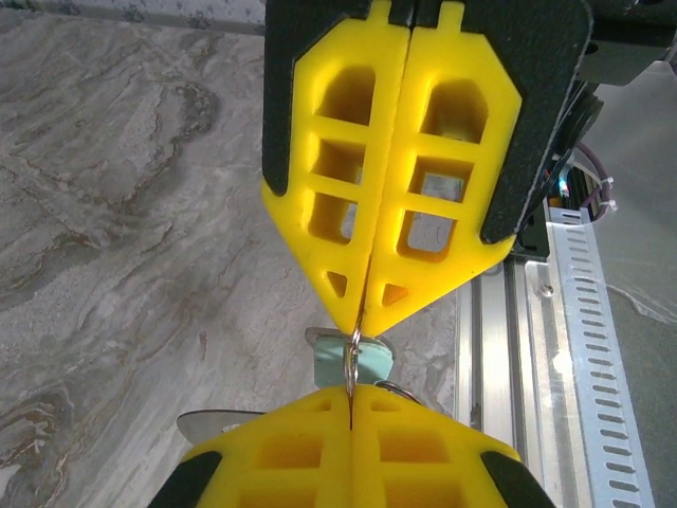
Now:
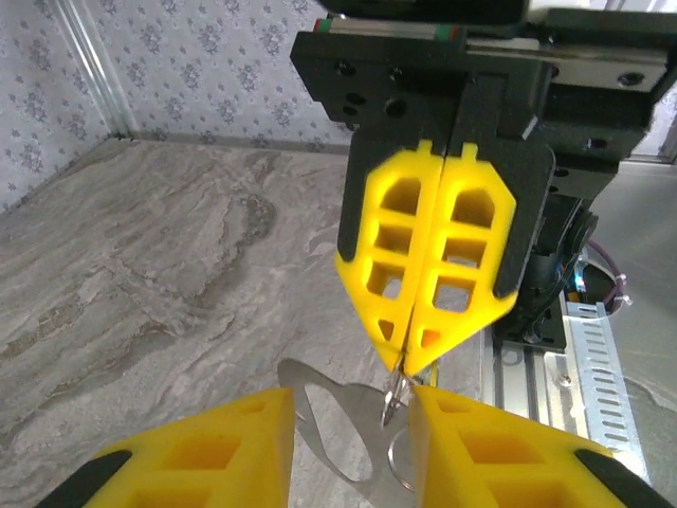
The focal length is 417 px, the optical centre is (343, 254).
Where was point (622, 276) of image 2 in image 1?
[609, 180]
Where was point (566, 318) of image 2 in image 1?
[549, 224]
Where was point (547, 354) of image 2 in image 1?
[528, 262]
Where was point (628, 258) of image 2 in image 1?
[615, 160]
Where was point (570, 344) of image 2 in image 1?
[553, 252]
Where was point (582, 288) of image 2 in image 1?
[565, 193]
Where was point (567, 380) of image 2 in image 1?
[549, 290]
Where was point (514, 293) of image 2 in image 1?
moved
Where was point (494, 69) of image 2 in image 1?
moved
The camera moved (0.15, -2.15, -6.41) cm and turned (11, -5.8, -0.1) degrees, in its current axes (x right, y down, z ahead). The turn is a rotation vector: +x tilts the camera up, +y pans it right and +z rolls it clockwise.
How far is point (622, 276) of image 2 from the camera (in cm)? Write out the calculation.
Match in image 1: (609, 180)
Lens distortion: small
With the camera's turn undone = (609, 180) rotated by (-11, 5.8, 0.1) degrees = (668, 259)
Parallax in x = 668 - 622 = 46 px
Pixels from centre = 668 - 343 = 325 px
Depth = (focal length · move right - pixels from centre · move ahead) / parallax = (417 · 0.15 - 325 · (-6.41)) / 46 = (62.55 - (-2083.25)) / 46 = 2145.8 / 46 = 46.6 cm
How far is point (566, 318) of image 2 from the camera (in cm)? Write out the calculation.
Match in image 1: (549, 224)
Lens distortion: small
With the camera's turn undone = (549, 224) rotated by (-11, 5.8, 0.1) degrees = (606, 305)
Parallax in x = 606 - 566 = 40 px
Pixels from centre = 606 - 343 = 263 px
Depth = (focal length · move right - pixels from centre · move ahead) / parallax = (417 · 0.15 - 263 · (-6.41)) / 40 = (62.55 - (-1685.83)) / 40 = 1748.38 / 40 = 43.7 cm
